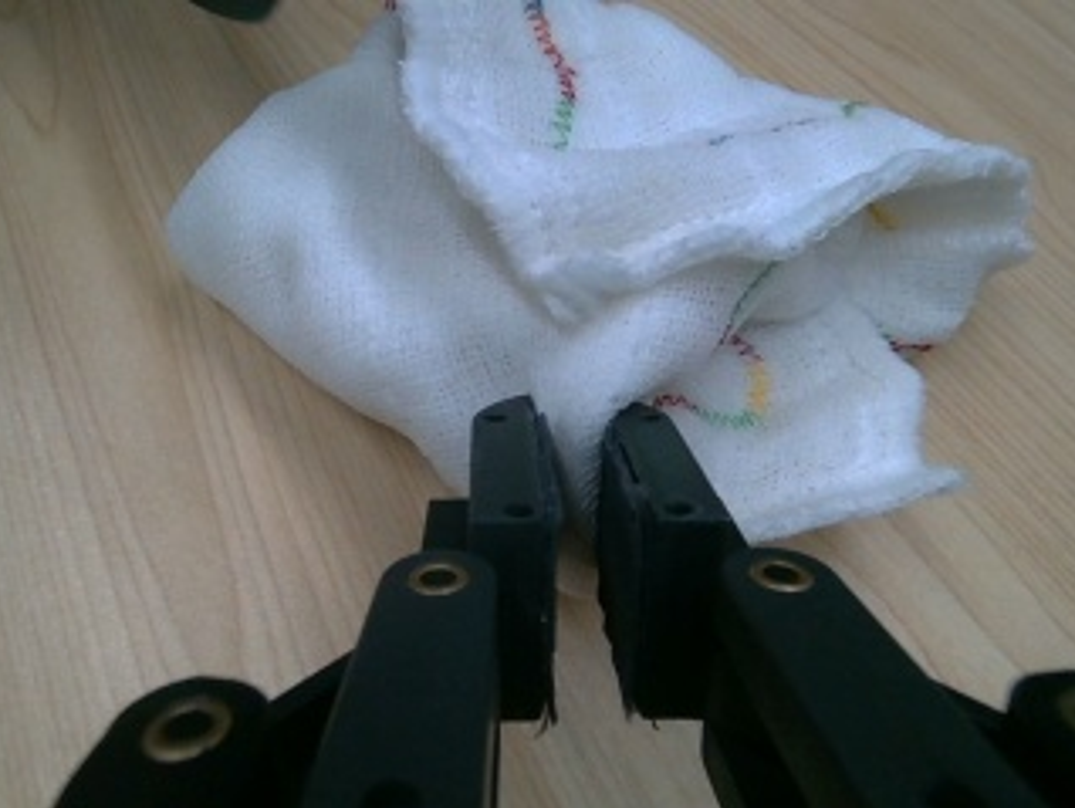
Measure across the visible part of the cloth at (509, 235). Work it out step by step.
True span ~ 11.6 cm
Edge pixels: (218, 149), (898, 352)
Apparent span = sqrt((898 - 218)**2 + (352 - 149)**2) = 710 px
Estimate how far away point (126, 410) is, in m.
0.140
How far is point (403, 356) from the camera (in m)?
0.100
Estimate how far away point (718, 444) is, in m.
0.099
